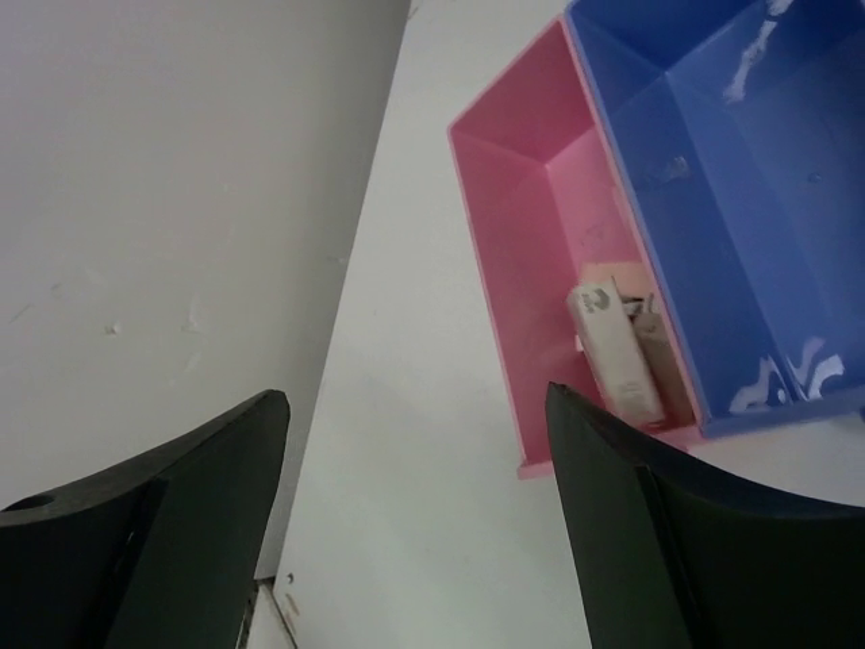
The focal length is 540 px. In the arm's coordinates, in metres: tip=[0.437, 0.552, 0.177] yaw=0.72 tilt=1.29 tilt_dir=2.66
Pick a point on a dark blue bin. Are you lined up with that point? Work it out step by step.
Dark blue bin: pixel (731, 100)
Spot straight below the gripper: (669, 416)
Offset right in the picture: about 0.049 m
Offset up in the picture: about 0.124 m
Picture right, in the arm's axes = (cos(yaw), sin(yaw)) = (cos(0.72), sin(0.72)) = (0.752, 0.659)
Picture up, in the arm's axes = (-sin(yaw), cos(yaw)) = (-0.659, 0.752)
Move = offset right * picture right + offset up * picture up = 0.049 * (0.752, 0.659) + 0.124 * (-0.659, 0.752) = (-0.045, 0.126) m
New position = tip + move = (0.437, 0.552) + (-0.045, 0.126) = (0.392, 0.678) m
Length of the move = sqrt((-0.045)^2 + 0.126^2) = 0.134 m
Lined up (within 0.02 m)? 0.134 >= 0.02, so no
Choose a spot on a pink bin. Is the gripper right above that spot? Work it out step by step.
Pink bin: pixel (538, 183)
Spot straight below the gripper: (669, 416)
Offset right in the picture: about -0.045 m
Offset up in the picture: about 0.125 m
Picture right, in the arm's axes = (cos(yaw), sin(yaw)) = (cos(0.72), sin(0.72)) = (0.752, 0.659)
Picture up, in the arm's axes = (-sin(yaw), cos(yaw)) = (-0.659, 0.752)
Move = offset right * picture right + offset up * picture up = -0.045 * (0.752, 0.659) + 0.125 * (-0.659, 0.752) = (-0.116, 0.064) m
New position = tip + move = (0.437, 0.552) + (-0.116, 0.064) = (0.321, 0.616) m
Length of the move = sqrt((-0.116)^2 + 0.064^2) = 0.132 m
Lined up (within 0.02 m)? 0.132 >= 0.02, so no
